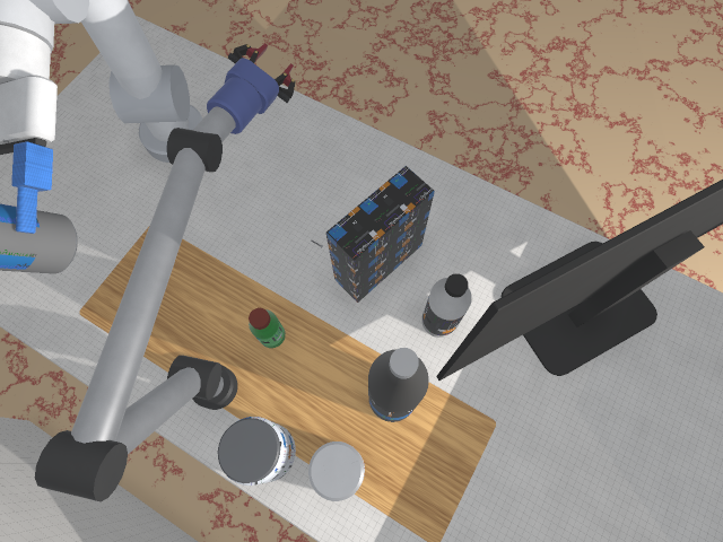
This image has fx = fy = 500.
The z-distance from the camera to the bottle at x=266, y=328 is 75 cm.
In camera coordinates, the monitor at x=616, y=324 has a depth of 83 cm.
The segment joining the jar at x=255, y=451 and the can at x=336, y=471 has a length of 11 cm.
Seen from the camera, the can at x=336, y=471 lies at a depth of 66 cm.
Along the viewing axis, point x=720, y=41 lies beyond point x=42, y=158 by 145 cm.
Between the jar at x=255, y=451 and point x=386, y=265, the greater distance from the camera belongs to point x=386, y=265.
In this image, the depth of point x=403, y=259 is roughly 87 cm.
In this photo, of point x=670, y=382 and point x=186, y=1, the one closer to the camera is point x=670, y=382.
